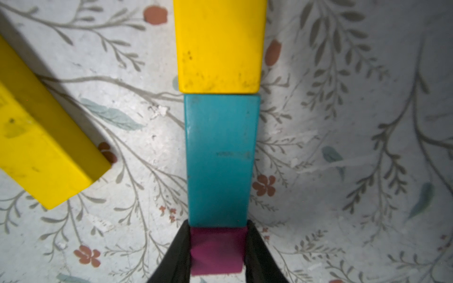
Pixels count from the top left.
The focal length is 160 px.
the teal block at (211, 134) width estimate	2.8 centimetres.
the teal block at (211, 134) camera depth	6.2 centimetres.
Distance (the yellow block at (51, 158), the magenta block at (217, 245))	8.2 centimetres.
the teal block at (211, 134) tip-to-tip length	5.9 centimetres.
